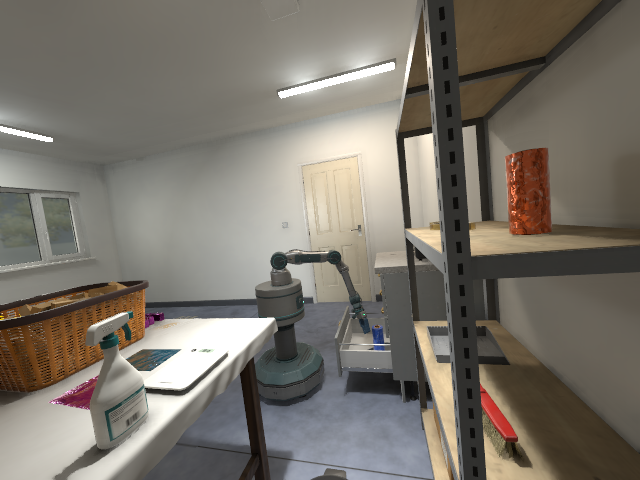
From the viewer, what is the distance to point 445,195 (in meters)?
0.422

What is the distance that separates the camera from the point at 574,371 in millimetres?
727

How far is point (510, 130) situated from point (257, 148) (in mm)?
3288

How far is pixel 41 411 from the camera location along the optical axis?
68.9cm

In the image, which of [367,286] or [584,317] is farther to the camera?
[367,286]

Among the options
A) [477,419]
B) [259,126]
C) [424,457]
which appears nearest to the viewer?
[477,419]

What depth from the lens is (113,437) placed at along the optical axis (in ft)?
1.757

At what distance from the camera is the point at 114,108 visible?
258.2 centimetres

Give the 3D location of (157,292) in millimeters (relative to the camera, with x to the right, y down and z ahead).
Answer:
(-2869, 927, 4365)

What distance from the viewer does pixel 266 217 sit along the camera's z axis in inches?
146.12

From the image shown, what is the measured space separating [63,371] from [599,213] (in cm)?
167.1

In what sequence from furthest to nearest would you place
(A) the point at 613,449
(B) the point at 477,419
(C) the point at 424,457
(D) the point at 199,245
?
(D) the point at 199,245 > (C) the point at 424,457 > (A) the point at 613,449 > (B) the point at 477,419

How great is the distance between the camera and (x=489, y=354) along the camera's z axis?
95.4 cm

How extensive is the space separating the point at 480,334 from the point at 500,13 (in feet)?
3.659

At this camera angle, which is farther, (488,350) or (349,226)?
(349,226)

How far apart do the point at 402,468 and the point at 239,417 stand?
3.285 ft

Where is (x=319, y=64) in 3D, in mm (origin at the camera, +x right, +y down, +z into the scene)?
(-5, -1594, 2245)

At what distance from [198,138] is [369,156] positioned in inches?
98.40

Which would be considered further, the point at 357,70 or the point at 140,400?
the point at 357,70

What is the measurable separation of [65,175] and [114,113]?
2123 millimetres

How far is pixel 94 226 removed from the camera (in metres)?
4.170

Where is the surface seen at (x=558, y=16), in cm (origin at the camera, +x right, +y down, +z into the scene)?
(54.4, -51.0, 56.4)

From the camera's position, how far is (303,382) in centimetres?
165.1
